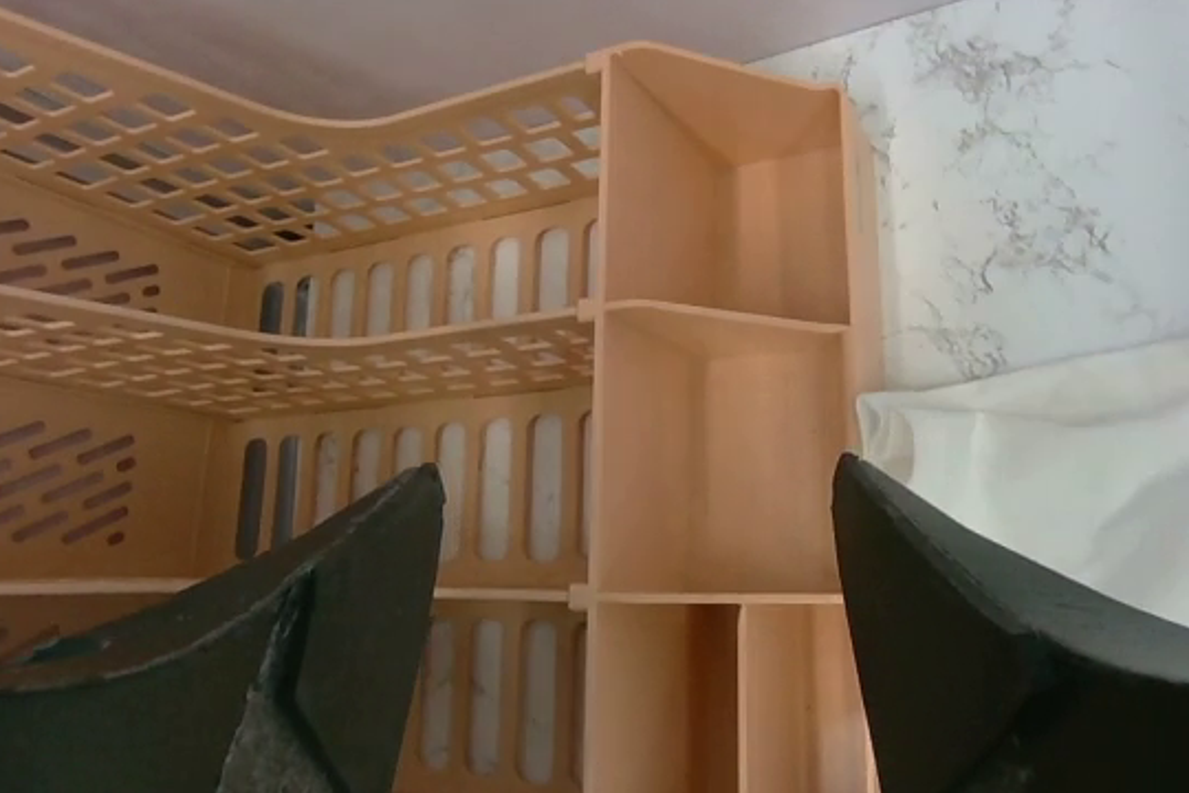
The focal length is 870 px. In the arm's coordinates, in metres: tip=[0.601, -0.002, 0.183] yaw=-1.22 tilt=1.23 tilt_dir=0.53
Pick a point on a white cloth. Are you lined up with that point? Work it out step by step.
White cloth: at (1163, 474)
Going straight down, the gripper lands at: (859, 564)
Gap right in the picture ≈ 0.092 m
Gap up in the picture ≈ 0.021 m
Picture right, in the arm's axes = (cos(yaw), sin(yaw)) = (cos(-1.22), sin(-1.22)) = (0.344, -0.939)
Picture up, in the arm's axes = (-sin(yaw), cos(yaw)) = (0.939, 0.344)
Move = gap right × picture right + gap up × picture up = 0.092 × (0.344, -0.939) + 0.021 × (0.939, 0.344) = (0.051, -0.079) m
Target = tip + move = (0.601, -0.002) + (0.051, -0.079) = (0.652, -0.081) m
Distance to move = √(0.051² + (-0.079)²) = 0.094 m
Lined up (within 0.02 m)? 0.094 ≥ 0.02, so no
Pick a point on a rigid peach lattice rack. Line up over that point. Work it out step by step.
Rigid peach lattice rack: at (659, 593)
Going straight down, the gripper lands at: (859, 564)
Gap right in the picture ≈ -0.033 m
Gap up in the picture ≈ -0.012 m
Picture right, in the arm's axes = (cos(yaw), sin(yaw)) = (cos(-1.22), sin(-1.22)) = (0.344, -0.939)
Picture up, in the arm's axes = (-sin(yaw), cos(yaw)) = (0.939, 0.344)
Move = gap right × picture right + gap up × picture up = -0.033 × (0.344, -0.939) + (-0.012) × (0.939, 0.344) = (-0.023, 0.027) m
Target = tip + move = (0.601, -0.002) + (-0.023, 0.027) = (0.578, 0.025) m
Distance to move = √((-0.023)² + 0.027²) = 0.035 m
Already lined up (within 0.02 m)? 0.035 ≥ 0.02, so no
